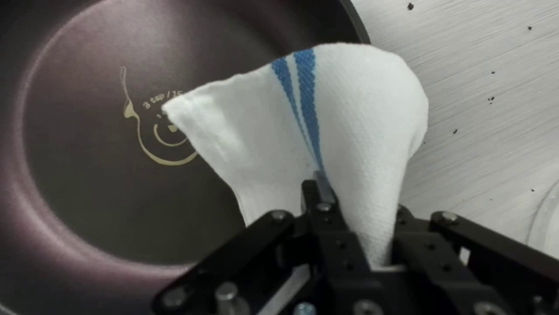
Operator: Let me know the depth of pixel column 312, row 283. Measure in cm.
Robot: I'd estimate 9.3 centimetres.
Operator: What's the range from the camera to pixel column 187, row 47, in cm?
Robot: Around 26.7 centimetres.
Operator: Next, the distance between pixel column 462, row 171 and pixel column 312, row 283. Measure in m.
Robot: Around 0.266 metres.
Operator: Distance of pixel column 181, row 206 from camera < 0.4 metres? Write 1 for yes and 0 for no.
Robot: 1
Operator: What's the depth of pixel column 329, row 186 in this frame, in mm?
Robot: 153 millimetres, roughly.
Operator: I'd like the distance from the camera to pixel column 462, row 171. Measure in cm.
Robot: Around 30.2 centimetres.
